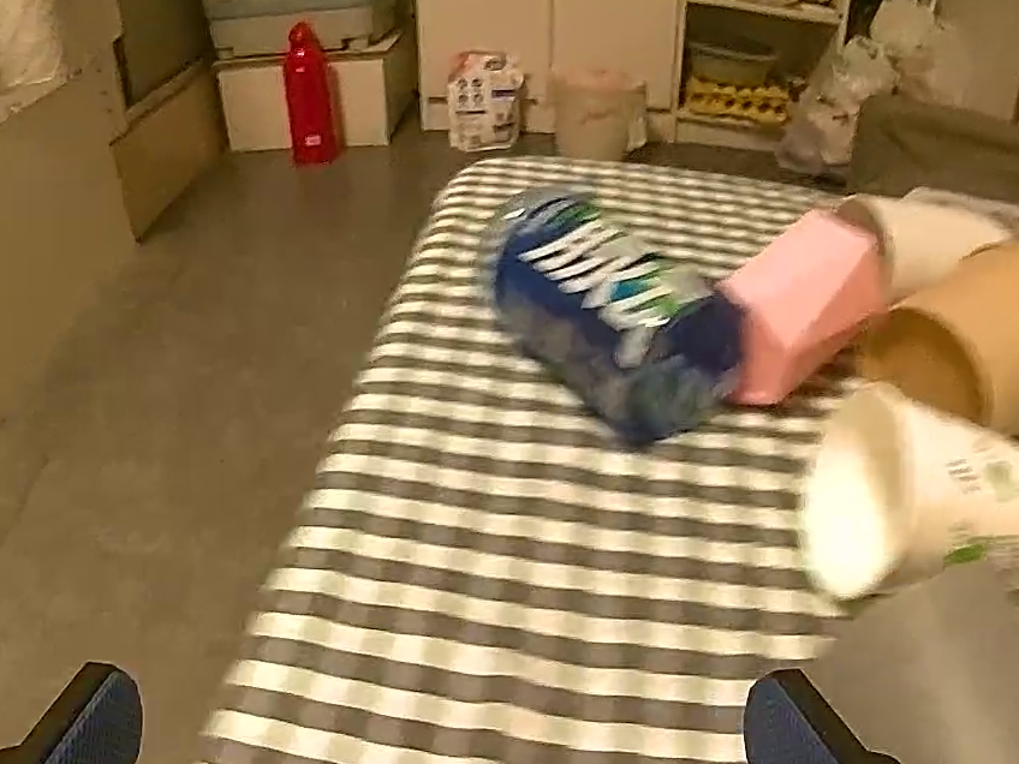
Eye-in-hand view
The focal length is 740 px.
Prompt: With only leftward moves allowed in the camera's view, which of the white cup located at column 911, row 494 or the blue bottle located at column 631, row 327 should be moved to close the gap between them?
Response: the white cup

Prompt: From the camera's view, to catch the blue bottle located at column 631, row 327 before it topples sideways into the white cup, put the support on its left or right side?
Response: right

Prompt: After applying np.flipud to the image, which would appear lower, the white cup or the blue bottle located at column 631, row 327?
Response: the blue bottle

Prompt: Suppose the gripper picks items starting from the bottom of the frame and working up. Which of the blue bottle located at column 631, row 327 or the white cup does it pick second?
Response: the blue bottle

